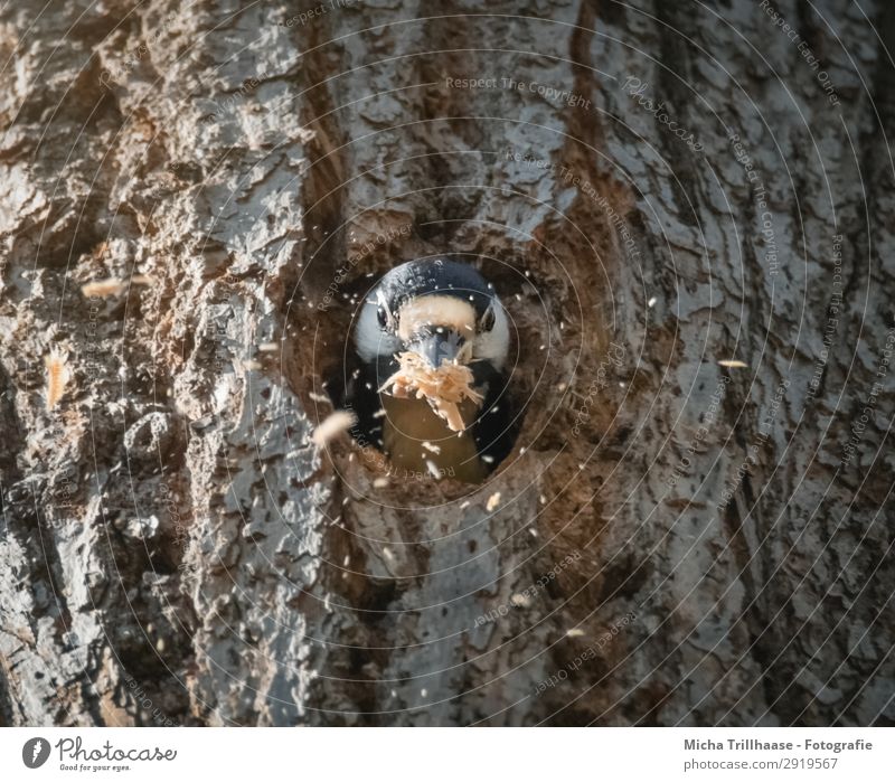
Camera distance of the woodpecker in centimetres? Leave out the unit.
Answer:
29.1
